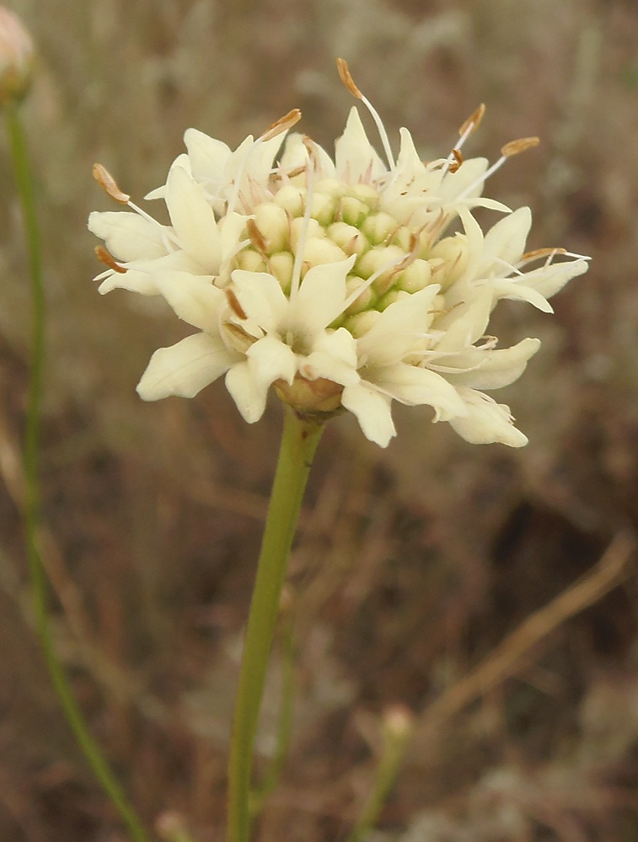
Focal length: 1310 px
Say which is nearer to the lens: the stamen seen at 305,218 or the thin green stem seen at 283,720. stamen
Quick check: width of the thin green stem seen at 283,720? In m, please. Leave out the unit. 0.001
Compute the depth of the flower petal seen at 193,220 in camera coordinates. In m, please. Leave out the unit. 0.086
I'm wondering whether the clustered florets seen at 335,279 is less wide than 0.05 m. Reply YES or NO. YES
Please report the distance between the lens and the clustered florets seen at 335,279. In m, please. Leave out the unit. 0.081
